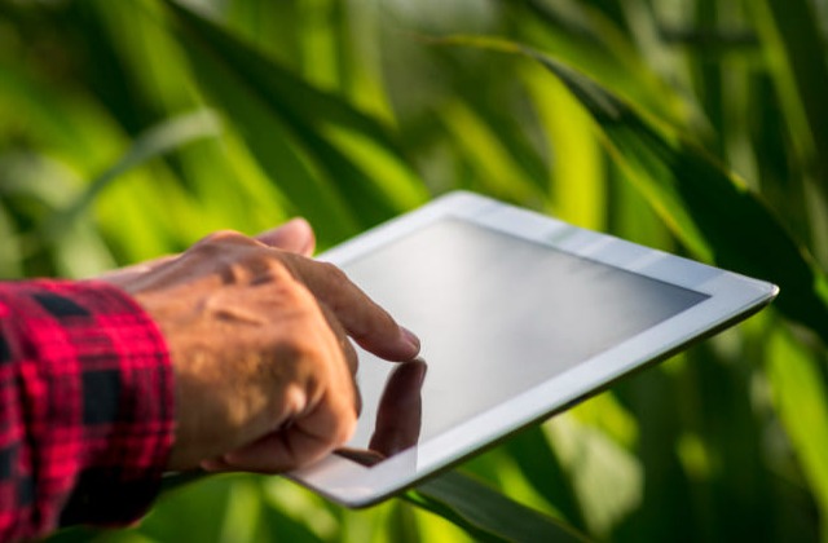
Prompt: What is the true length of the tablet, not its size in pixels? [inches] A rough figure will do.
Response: About 9 in.

